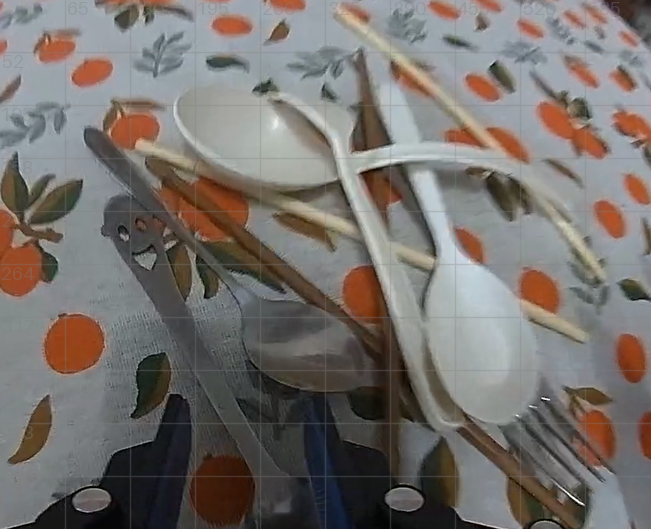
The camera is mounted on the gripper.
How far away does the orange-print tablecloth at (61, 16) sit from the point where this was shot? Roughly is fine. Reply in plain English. Estimated at 219mm.
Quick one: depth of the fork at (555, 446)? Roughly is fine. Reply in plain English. The fork at (555, 446) sits about 149mm away.
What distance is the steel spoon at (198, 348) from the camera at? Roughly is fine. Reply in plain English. Roughly 145mm from the viewpoint.
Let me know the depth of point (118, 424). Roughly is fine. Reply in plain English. The depth is 128mm.
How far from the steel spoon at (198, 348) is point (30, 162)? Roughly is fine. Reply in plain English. That's roughly 109mm.
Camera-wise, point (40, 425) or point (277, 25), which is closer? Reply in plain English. Point (40, 425), by the look of it.
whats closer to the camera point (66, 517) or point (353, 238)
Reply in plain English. It looks like point (66, 517) is nearer.
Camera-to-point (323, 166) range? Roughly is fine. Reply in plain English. I'd estimate 176mm.
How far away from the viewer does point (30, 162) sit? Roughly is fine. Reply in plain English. Depth: 168mm.
